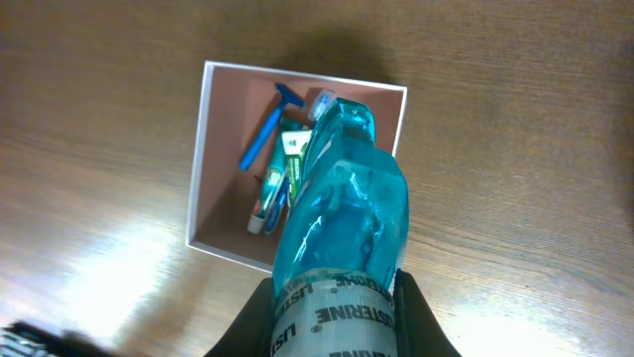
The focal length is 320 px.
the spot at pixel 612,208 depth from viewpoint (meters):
0.31
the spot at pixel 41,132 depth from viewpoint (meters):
0.50
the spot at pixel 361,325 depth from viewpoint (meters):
0.06
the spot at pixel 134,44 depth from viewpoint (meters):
0.44
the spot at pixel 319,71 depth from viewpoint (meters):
0.37
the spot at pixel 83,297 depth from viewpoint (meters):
0.52
